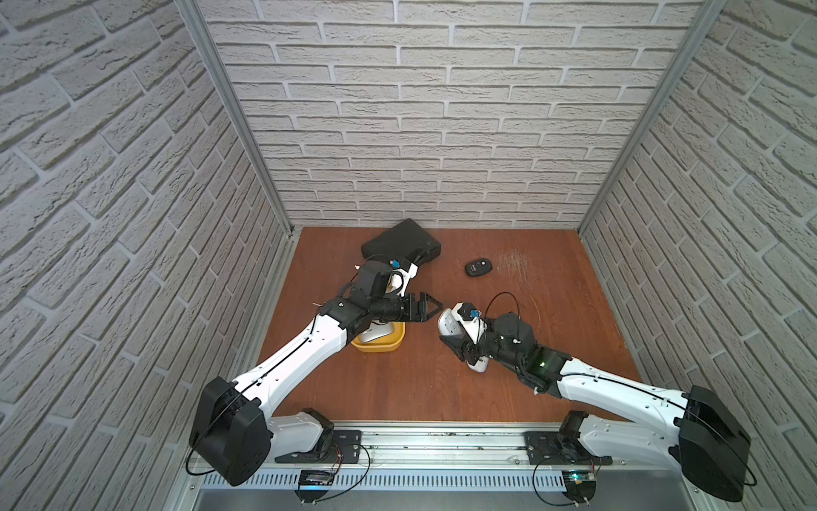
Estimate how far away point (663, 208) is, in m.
0.853
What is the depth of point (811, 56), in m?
0.527
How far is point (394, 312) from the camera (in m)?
0.677
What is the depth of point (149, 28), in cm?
62.0
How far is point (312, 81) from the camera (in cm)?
84.2
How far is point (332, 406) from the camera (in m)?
0.825
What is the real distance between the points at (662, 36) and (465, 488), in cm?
118.6
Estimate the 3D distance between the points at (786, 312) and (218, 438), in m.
0.971
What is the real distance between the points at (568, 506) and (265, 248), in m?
1.148
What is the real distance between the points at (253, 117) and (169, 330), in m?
0.630
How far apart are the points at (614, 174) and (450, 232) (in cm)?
59.1
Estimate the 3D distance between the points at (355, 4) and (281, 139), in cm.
44.4
